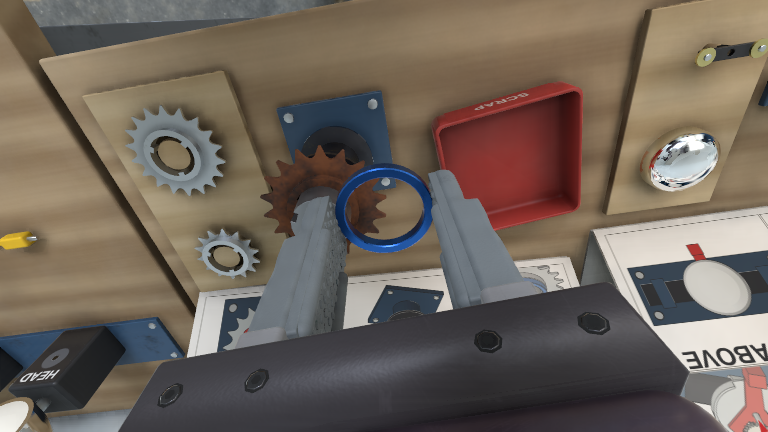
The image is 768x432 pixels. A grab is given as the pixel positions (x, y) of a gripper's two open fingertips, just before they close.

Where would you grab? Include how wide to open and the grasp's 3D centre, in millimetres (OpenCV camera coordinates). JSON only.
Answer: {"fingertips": [[136, 105], [219, 189]], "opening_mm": 90, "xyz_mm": [-176, -57, 289]}

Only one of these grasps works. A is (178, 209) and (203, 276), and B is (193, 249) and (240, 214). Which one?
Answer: B

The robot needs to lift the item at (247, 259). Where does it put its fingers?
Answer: [[192, 227], [270, 265]]

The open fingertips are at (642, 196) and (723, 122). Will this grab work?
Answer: Yes

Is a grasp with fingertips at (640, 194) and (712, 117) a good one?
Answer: Yes

